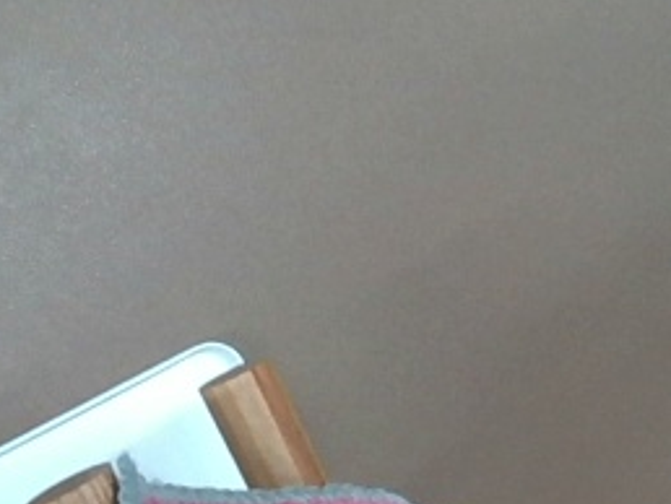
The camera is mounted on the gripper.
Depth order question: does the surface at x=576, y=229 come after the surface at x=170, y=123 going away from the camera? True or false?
true

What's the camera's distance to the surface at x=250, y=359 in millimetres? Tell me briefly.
Maybe 293 mm.

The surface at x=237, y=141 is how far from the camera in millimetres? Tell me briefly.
That's 301 mm.

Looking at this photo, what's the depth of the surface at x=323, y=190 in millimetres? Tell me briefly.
About 309 mm from the camera.

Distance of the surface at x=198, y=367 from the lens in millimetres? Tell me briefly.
I'd say 283 mm.

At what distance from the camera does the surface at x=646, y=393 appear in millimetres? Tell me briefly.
It's about 349 mm away.

